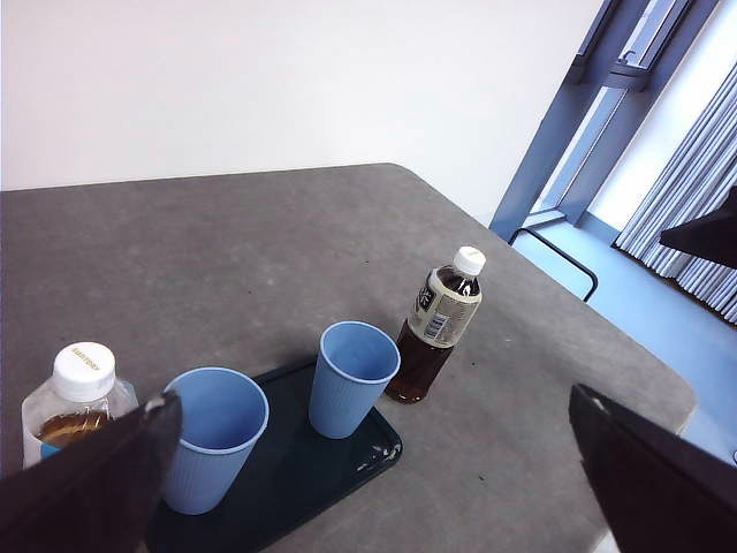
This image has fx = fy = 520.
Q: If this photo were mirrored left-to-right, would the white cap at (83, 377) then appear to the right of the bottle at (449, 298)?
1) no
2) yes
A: 2
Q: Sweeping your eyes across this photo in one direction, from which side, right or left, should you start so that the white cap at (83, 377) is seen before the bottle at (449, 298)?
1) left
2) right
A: 1
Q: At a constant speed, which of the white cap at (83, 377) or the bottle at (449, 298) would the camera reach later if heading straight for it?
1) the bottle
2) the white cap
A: 1
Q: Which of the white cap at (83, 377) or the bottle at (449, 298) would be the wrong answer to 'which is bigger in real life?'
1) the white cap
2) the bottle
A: 1
